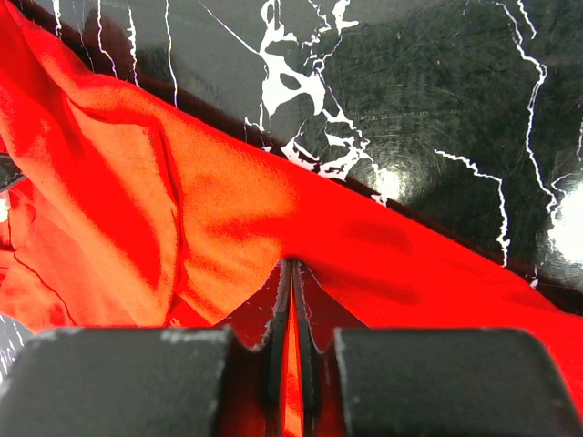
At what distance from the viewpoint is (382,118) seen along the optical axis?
0.118 meters

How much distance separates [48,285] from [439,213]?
1.024 feet

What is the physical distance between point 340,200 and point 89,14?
0.551 feet

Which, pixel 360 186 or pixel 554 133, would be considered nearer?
pixel 554 133

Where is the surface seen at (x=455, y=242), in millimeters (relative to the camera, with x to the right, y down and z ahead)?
(51, 6, 114)

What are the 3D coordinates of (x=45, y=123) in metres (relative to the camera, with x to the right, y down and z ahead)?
(-0.131, -0.052, 0.185)

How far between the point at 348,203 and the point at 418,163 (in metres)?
0.027

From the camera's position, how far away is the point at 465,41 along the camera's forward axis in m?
0.100

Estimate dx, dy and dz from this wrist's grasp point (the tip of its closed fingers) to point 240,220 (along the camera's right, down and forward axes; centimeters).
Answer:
(-2.1, -2.0, 0.1)

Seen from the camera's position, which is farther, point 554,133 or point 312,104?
point 312,104

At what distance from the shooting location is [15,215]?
29.1 cm

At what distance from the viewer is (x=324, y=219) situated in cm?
13.1

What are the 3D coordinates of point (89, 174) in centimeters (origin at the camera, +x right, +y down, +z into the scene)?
(-10.8, -2.5, 18.7)

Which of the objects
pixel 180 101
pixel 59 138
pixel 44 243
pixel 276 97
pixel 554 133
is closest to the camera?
pixel 554 133

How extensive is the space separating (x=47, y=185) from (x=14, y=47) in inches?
3.01

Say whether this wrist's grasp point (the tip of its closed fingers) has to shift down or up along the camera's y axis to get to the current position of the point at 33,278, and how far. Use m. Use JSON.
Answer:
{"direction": "down", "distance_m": 0.028}

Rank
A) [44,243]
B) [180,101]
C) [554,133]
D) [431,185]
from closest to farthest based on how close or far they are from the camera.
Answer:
[554,133]
[431,185]
[180,101]
[44,243]

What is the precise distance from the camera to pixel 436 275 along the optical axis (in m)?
0.116

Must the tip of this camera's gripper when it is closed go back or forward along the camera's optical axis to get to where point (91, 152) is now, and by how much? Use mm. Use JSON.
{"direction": "forward", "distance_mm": 36}

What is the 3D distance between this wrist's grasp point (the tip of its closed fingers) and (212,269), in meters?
0.040

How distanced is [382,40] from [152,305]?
158 millimetres

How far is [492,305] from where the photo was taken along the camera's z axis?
0.110m

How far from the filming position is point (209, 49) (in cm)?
14.8

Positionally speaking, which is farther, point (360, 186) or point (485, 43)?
point (360, 186)

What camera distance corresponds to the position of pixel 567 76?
3.57 inches

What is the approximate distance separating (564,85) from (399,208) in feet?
0.183

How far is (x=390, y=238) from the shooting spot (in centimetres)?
12.2
